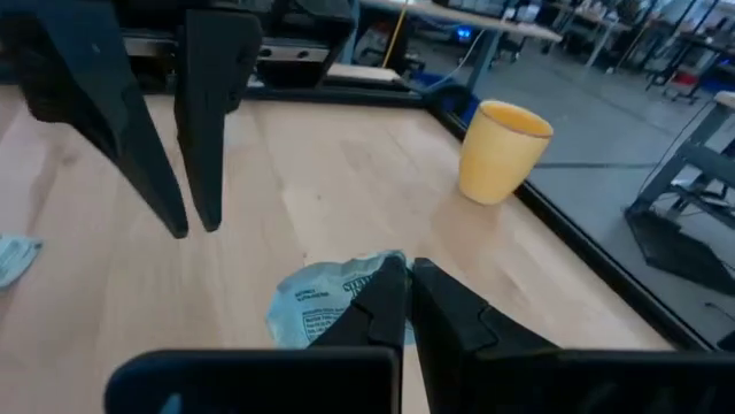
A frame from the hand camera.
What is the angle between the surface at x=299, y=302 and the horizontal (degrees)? 41 deg
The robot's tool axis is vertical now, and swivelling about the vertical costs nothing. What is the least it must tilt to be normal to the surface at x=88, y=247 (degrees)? 0 deg
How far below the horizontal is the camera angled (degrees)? 36 deg
